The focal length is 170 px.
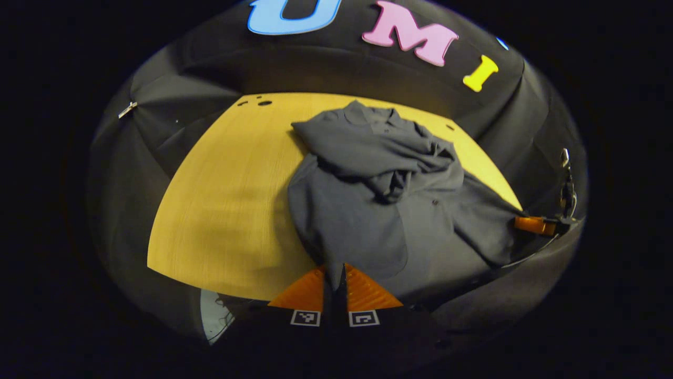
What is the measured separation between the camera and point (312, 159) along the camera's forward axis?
0.300 meters

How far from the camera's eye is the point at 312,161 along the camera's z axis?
29.5 centimetres

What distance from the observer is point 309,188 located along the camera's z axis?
0.251 metres

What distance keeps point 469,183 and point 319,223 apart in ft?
1.187

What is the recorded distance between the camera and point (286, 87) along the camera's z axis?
538 mm

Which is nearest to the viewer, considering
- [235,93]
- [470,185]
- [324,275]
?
[324,275]

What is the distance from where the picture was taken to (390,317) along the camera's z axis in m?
0.062

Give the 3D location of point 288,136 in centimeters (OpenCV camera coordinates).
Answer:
(-12.0, -16.4, 39.6)

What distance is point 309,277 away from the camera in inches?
4.55

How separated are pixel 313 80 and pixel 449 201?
65.6 cm

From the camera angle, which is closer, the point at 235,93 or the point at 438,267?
the point at 438,267

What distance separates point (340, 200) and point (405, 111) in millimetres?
629

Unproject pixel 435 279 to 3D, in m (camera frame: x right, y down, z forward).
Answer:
(0.138, 0.136, 0.174)

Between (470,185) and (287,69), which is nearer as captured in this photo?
(470,185)

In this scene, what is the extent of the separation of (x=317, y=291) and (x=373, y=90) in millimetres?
768

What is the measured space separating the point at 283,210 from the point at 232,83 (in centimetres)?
65.4

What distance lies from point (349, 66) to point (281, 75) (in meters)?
0.262

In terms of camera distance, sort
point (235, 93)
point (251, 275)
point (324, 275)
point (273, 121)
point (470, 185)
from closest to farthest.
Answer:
point (324, 275), point (251, 275), point (470, 185), point (273, 121), point (235, 93)

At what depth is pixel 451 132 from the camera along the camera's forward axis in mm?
602

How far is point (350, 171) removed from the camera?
27.4cm

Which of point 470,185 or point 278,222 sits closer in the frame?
point 278,222

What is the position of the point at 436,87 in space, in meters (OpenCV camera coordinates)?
(0.448, -0.533, 0.505)

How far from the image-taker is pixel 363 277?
0.381 feet
